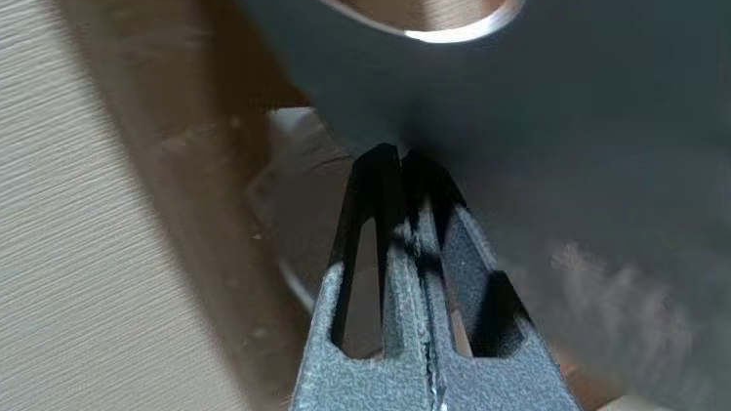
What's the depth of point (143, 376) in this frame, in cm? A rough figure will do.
18 centimeters or so.
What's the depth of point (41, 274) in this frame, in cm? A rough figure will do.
16 centimeters or so.
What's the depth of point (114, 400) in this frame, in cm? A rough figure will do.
18 centimeters or so.
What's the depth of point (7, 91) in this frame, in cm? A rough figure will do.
14 centimeters or so.
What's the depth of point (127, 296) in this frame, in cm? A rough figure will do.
17 centimeters or so.
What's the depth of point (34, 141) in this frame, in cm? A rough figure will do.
14 centimeters or so.
